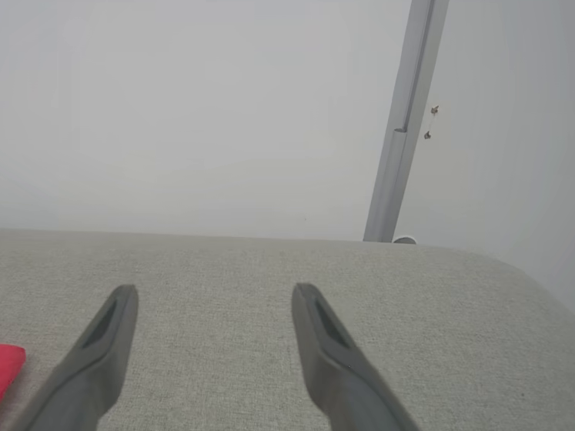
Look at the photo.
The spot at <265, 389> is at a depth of 10.4 inches.
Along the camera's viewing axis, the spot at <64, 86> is 20.9 inches out.
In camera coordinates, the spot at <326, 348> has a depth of 3.3 inches.
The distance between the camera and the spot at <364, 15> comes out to 21.7 inches.
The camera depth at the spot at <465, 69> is 25.7 inches.
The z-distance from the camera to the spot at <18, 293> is 12.5 inches.
